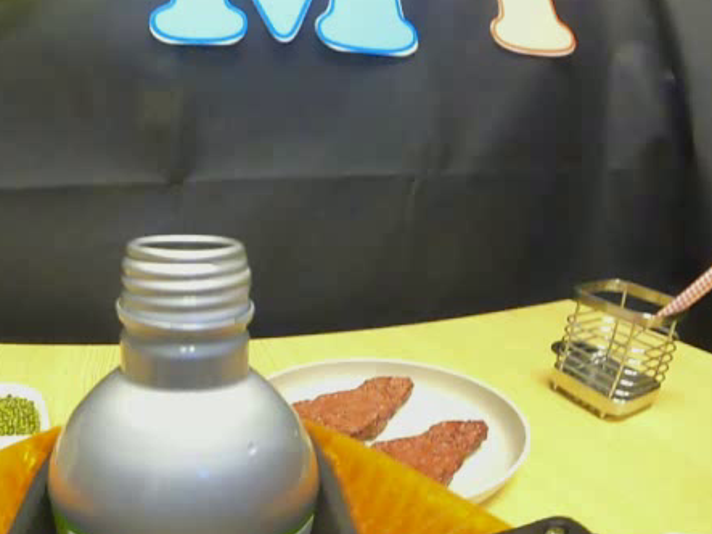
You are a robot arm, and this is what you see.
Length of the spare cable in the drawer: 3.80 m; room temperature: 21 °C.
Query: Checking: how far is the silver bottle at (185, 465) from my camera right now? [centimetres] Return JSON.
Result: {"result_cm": 9.3}
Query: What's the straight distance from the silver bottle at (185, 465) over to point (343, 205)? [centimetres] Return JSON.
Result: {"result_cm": 51.9}
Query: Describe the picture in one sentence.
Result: A silver bottle without a cap is close to the camera between orange gripper fingers, with a plate of brown meat-like pieces, a dish of green beads or beans and a wire basket on a yellow table in front of a black backdrop.
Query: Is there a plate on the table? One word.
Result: Yes
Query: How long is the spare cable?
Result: The spare cable is 3.80 m long.
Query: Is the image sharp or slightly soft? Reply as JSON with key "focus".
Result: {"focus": "slightly soft"}
